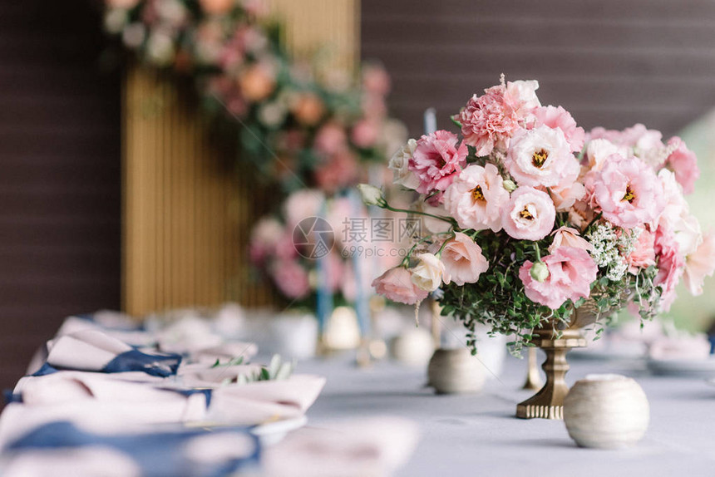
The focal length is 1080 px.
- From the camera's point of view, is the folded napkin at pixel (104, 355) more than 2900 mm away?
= No.
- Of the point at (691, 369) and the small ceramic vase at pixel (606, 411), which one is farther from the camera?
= point at (691, 369)
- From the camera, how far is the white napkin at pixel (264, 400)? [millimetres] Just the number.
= 1122
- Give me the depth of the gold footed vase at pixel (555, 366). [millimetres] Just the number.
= 1250
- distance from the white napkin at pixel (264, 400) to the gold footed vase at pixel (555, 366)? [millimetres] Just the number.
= 351
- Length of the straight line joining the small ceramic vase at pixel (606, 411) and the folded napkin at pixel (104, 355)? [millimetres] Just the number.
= 664
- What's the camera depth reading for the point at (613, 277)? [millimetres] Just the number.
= 1147
